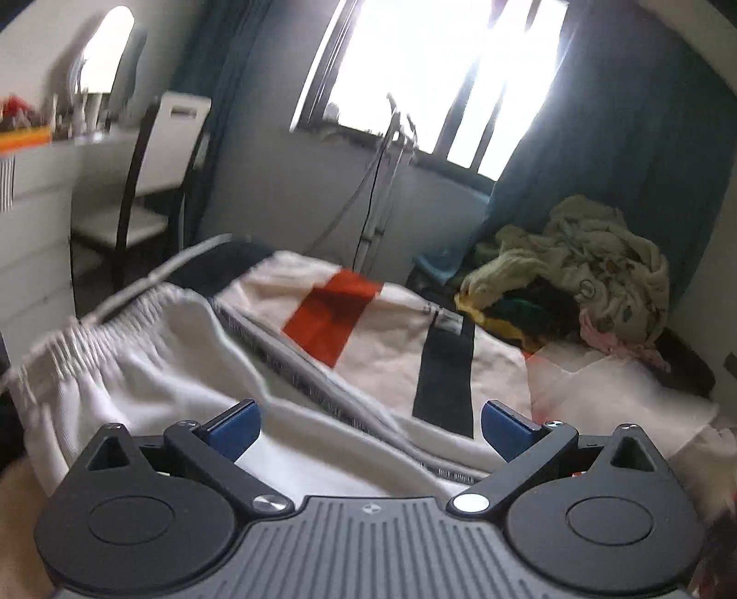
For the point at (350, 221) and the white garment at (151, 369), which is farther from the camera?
The point at (350, 221), it's more distant.
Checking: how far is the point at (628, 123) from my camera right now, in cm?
The point at (628, 123) sits about 117.9 cm away.
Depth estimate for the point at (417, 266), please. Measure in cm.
The depth is 149.2 cm.
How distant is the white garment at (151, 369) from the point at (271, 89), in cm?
Looks like 171.9 cm.
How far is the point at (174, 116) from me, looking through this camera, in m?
Estimated at 0.861 m.
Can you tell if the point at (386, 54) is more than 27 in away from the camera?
yes
